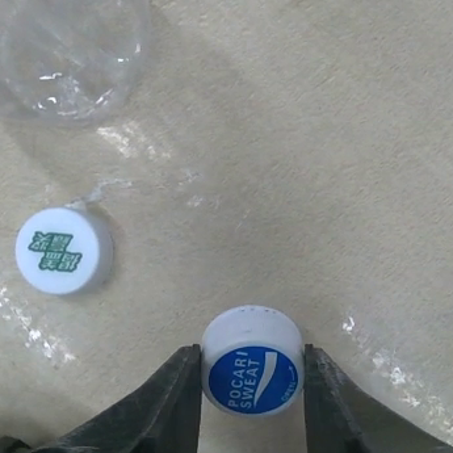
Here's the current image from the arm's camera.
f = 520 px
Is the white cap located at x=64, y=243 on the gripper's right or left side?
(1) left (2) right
1

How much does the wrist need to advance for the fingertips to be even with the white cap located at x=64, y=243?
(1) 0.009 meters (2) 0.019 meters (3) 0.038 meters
3

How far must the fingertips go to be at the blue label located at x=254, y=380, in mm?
7 millimeters

